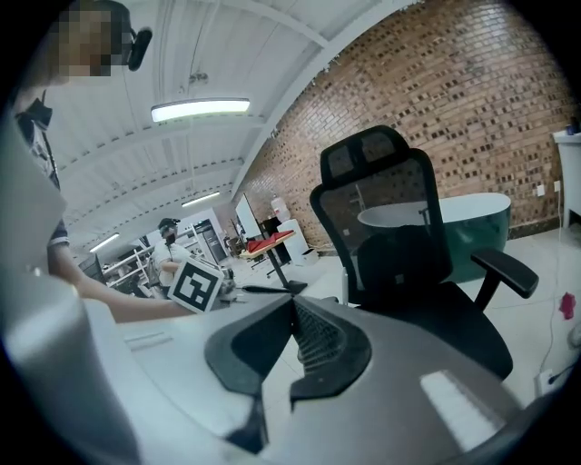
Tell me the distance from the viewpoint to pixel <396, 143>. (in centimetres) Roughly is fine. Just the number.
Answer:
37
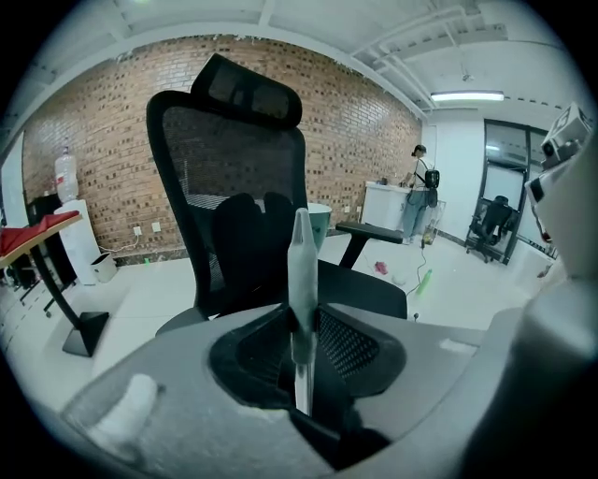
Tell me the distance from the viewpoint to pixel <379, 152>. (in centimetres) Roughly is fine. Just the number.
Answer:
184
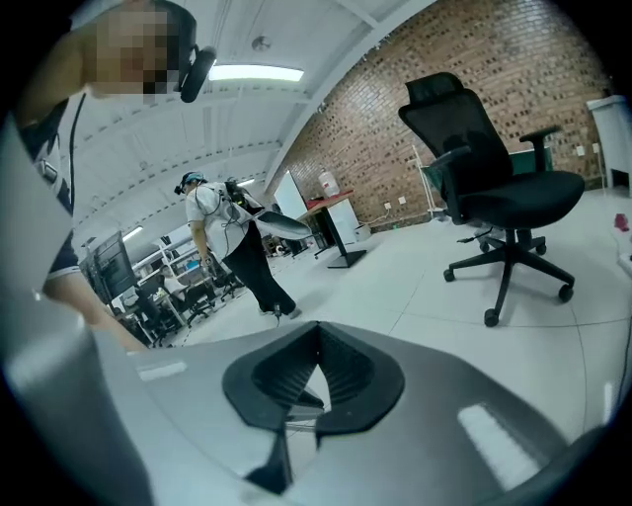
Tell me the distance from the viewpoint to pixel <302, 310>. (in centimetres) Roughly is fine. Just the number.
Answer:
117
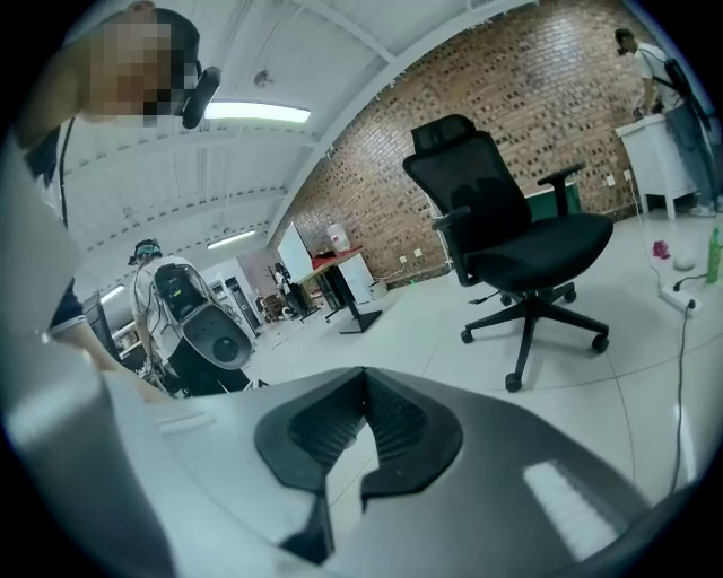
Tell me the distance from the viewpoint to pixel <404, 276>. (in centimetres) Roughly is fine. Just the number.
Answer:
237
